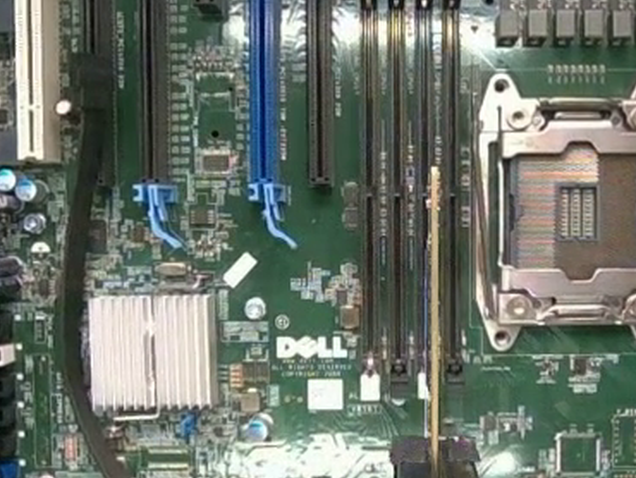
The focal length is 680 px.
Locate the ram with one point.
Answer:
(434, 313)

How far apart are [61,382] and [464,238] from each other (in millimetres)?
164

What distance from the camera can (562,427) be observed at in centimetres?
24.9

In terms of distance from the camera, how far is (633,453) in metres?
0.247

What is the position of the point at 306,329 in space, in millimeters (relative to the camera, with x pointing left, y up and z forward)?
(4, -34, 259)

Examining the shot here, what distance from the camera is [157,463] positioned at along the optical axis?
0.872 feet

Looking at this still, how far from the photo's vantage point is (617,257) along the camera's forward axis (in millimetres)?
243

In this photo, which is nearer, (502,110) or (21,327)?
(502,110)

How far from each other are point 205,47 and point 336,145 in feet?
0.201

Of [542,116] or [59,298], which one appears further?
[59,298]

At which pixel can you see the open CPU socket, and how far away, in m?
(574, 214), 0.245 m

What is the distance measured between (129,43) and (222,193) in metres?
0.066

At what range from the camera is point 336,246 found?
0.257 metres

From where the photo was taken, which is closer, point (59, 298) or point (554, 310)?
point (554, 310)

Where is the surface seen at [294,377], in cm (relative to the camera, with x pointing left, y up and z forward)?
(0.8, -5.3, 26.0)

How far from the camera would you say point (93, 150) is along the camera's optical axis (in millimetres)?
250

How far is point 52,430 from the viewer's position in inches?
10.65

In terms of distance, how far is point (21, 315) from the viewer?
271 millimetres

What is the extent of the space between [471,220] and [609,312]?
0.062 m
